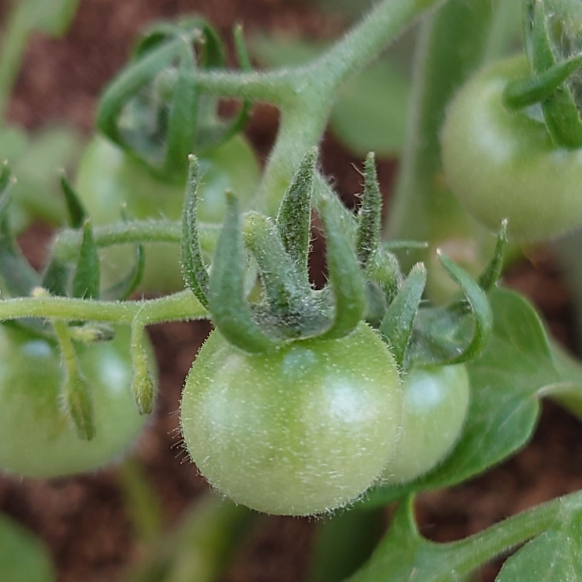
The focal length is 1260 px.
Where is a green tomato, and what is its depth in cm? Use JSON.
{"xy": [293, 421], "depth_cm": 10.7}
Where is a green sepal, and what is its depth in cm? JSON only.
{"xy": [233, 287], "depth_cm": 10.1}
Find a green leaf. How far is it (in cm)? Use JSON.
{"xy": [494, 398], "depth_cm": 14.9}
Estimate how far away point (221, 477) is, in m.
0.109
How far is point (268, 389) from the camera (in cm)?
10.7
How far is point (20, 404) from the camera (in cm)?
13.3
